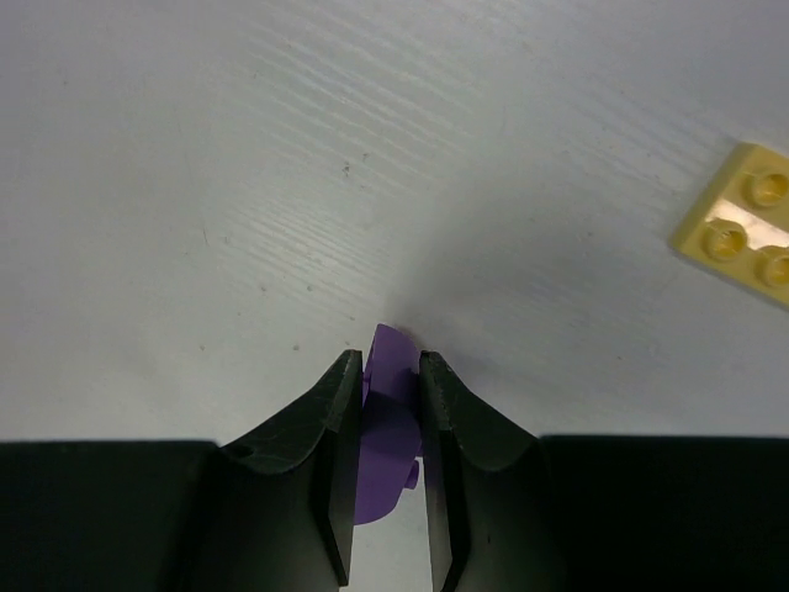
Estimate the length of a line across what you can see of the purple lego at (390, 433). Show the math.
Physical size ≈ 5.9 cm
Edge pixels: (385, 515), (397, 329)
Size in the image = √((397 − 385)² + (515 − 329)²) = 186 px
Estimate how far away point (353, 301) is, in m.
0.168
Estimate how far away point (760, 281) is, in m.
0.131
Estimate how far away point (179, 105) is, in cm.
15.6
